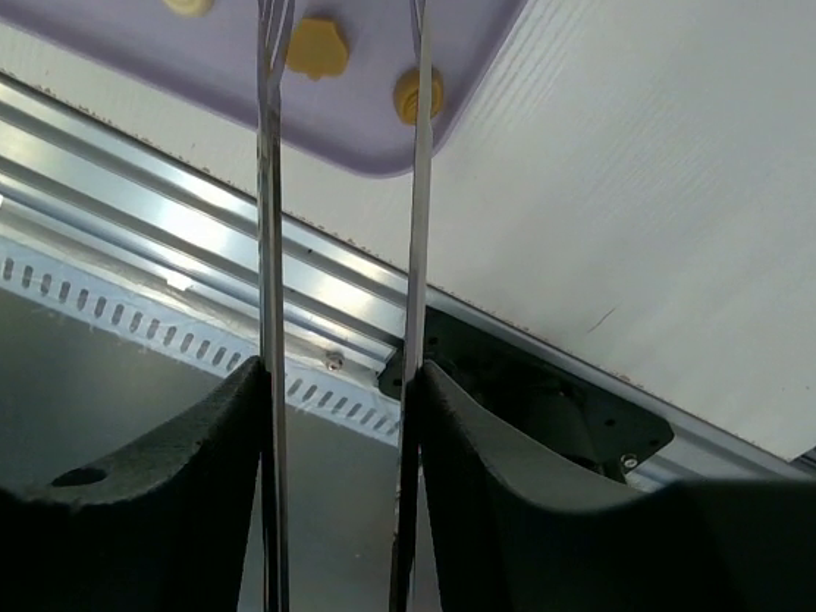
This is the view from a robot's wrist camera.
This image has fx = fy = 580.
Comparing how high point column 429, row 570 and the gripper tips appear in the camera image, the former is lower.
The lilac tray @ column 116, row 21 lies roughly 20 centimeters from the fingertips.
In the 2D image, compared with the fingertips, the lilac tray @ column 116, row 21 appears higher.
